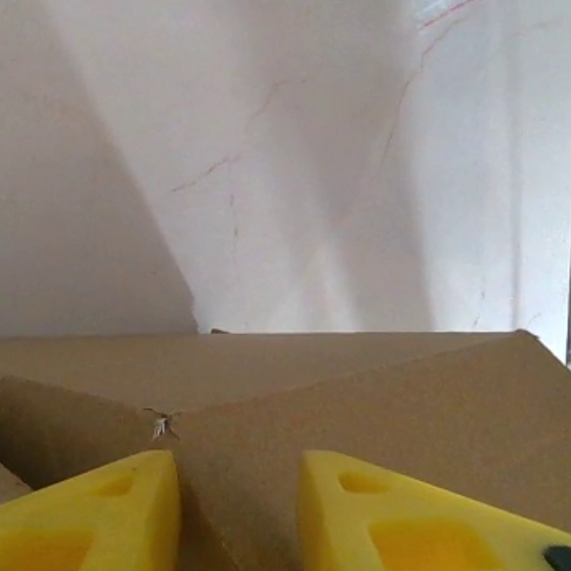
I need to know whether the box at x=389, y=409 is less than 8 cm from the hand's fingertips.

Yes

